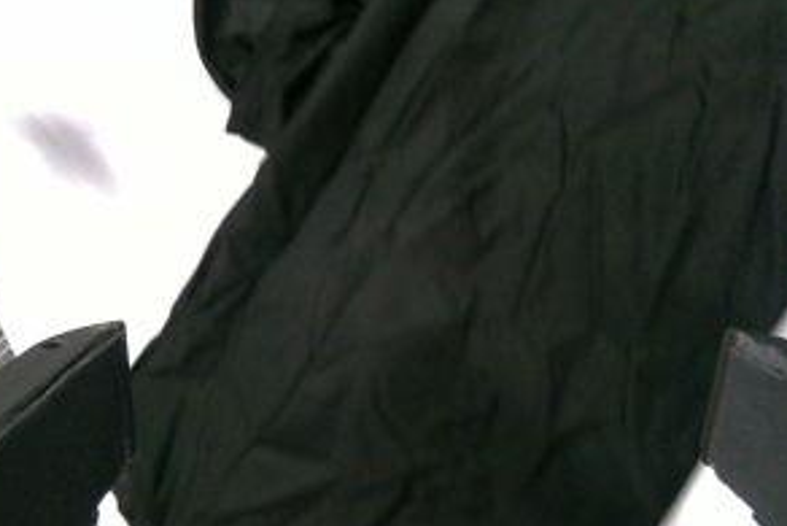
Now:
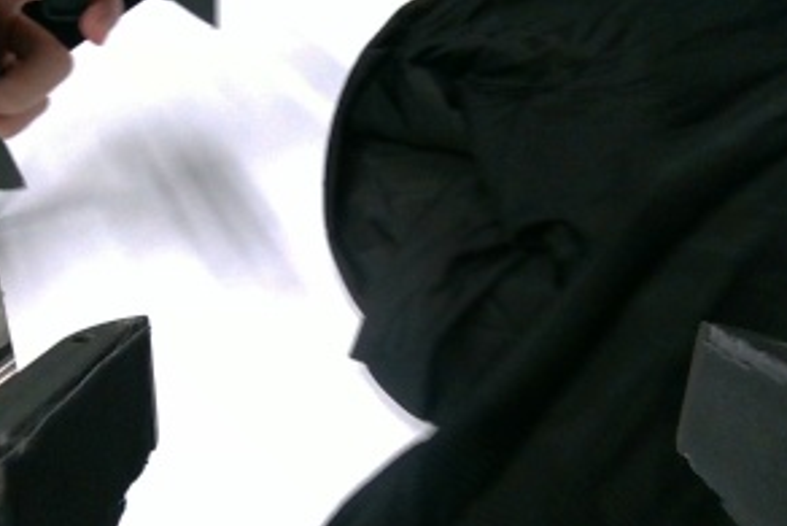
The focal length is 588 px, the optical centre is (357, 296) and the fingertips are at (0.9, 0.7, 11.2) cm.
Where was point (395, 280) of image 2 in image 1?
[254, 69]
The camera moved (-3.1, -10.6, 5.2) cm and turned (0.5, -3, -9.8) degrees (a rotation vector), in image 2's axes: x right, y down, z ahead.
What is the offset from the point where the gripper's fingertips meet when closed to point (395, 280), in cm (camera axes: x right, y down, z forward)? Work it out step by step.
Match in image 1: (254, 69)
Lens distortion: small
With the camera's turn undone = (254, 69) rotated by (-0.5, 3, 9.8) degrees = (325, 65)
Shift in y = 65 - 280 = -215 px
Pixels from centre = 65 - 296 = -231 px
Depth = (focal length * move down - pixels from centre * move ahead) / shift = (588 * (-10.6) - (-231) * 5.2) / (-215) = (-6232.8 - (-1201.2)) / (-215) = -5031.6 / (-215) = 23.4 cm
Right of the camera = (x - centre x) * depth / focal length = (395 - 357) * 23.4 / 588 = 1.5 cm
Down from the camera = (y - centre y) * depth / focal length = (280 - 296) * 23.4 / 588 = -0.6 cm
Offset = (right, down, depth) - fingertips = (1.5, -0.6, 23.4) - (0.9, 0.7, 11.2) = (0.6, -1.3, 12.2) cm
Is that point where the fingertips would close? no
